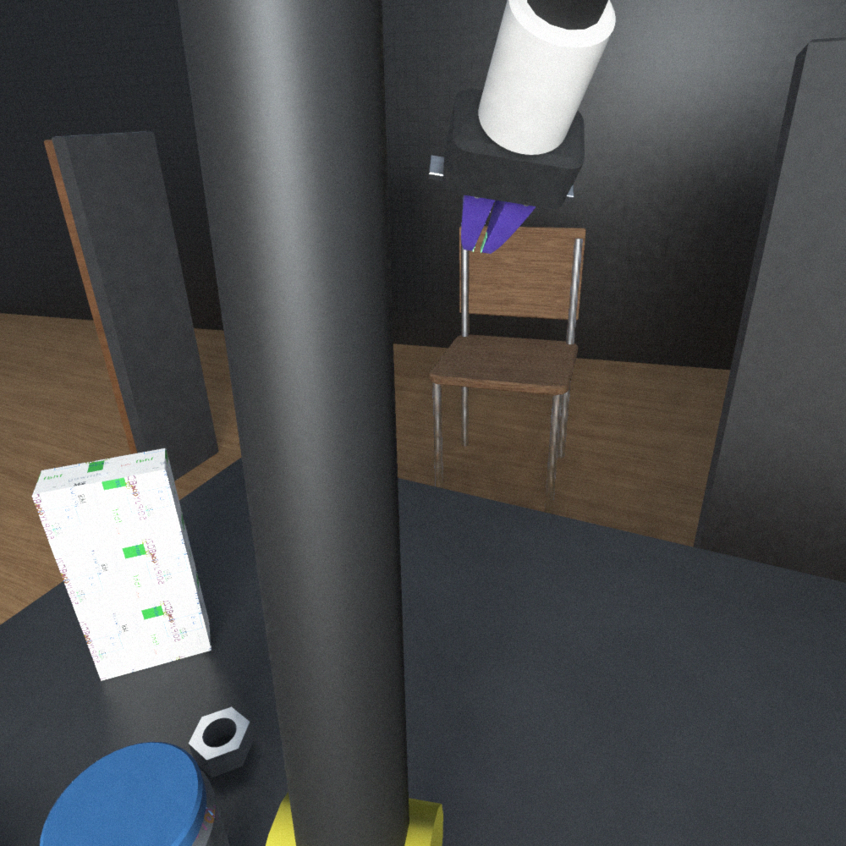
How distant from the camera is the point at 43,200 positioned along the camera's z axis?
3878 millimetres

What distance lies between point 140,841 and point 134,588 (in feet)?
0.775

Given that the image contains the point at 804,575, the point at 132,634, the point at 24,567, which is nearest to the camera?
the point at 132,634

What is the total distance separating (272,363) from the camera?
0.135 meters

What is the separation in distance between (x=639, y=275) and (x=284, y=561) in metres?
3.170

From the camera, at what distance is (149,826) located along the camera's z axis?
1.020 ft

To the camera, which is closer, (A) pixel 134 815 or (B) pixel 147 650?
(A) pixel 134 815

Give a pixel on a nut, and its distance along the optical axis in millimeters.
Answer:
(215,731), 478 millimeters

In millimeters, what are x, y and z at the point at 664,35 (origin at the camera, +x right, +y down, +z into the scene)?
(1008, -1615, 2588)

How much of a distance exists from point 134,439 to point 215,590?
1737mm

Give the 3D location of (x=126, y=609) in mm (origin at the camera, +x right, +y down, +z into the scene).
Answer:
(-246, 155, 514)

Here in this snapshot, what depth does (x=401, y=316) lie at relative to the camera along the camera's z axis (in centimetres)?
350.6

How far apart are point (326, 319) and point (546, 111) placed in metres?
0.272

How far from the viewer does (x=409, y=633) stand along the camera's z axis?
22.57 inches

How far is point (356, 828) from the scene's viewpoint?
0.632 feet

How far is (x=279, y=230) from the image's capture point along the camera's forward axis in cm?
12.4

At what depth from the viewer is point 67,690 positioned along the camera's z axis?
527 mm

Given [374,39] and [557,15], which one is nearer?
[374,39]
